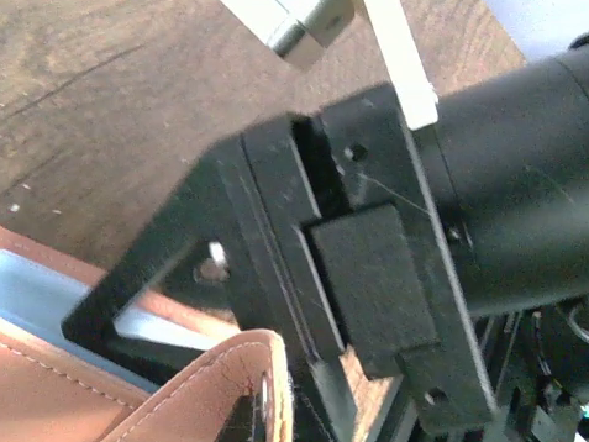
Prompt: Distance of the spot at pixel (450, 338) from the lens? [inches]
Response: 3.3in.

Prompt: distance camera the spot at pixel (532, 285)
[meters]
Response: 0.104m.

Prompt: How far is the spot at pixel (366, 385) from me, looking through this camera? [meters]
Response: 0.225m.

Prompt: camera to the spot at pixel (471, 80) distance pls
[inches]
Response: 14.9in.

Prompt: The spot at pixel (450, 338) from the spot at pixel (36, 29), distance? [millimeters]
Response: 194mm.

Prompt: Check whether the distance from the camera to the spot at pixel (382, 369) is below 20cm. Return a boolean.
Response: True

